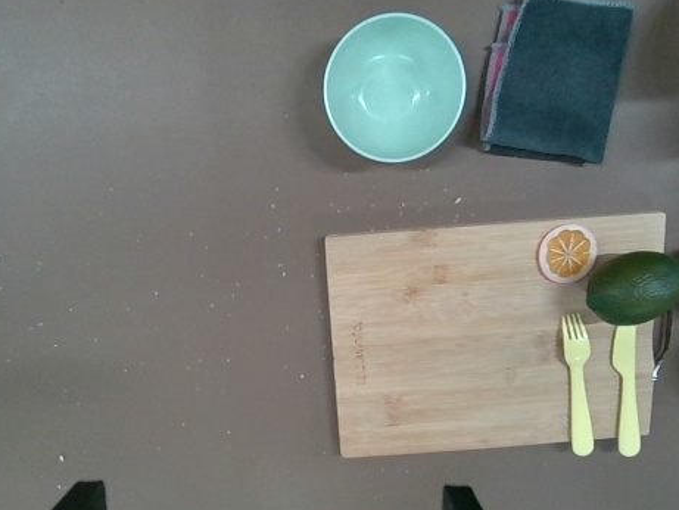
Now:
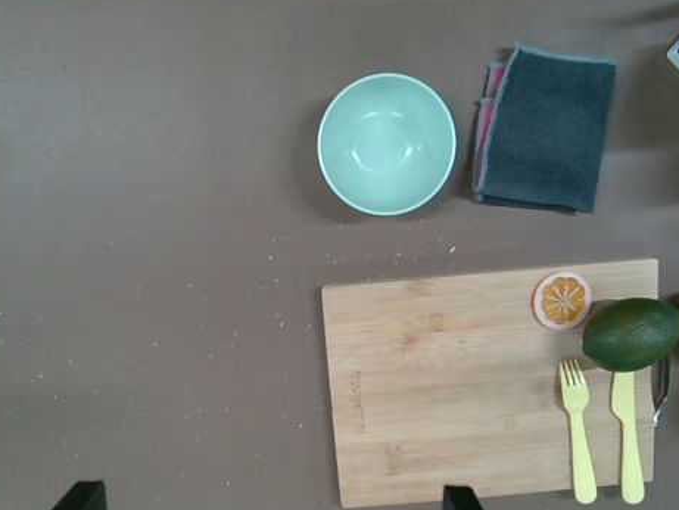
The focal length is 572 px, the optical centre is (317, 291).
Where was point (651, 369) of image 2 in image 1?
[653, 323]
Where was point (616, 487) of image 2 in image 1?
[613, 440]
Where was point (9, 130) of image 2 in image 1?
[4, 69]
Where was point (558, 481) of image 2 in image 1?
[556, 433]
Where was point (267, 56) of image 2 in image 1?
out of view
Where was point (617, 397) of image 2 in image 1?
[618, 351]
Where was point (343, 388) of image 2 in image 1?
[345, 339]
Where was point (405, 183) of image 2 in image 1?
[412, 130]
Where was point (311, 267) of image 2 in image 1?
[314, 216]
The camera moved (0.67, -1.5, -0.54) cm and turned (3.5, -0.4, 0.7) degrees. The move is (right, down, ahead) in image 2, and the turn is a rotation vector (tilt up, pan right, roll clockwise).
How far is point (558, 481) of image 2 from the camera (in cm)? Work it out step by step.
Match in image 1: (556, 433)
Lens distortion: small
Corrected for the turn = (556, 433) rotated by (-3.5, 0.4, -0.7) degrees = (567, 468)
Disparity in y = 468 - 481 = -13 px
Pixels from centre = 468 - 291 = 177 px
Depth = (focal length · move down - pixels from centre · move ahead) / disparity = (572 · (-1.5) - 177 · (-0.54)) / (-13) = (-858 - (-95.58)) / (-13) = -762.42 / (-13) = 58.6 cm
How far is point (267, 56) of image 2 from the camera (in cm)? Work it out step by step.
Match in image 1: out of view, so can't triangulate
Depth by eye ≈ 53.2 cm
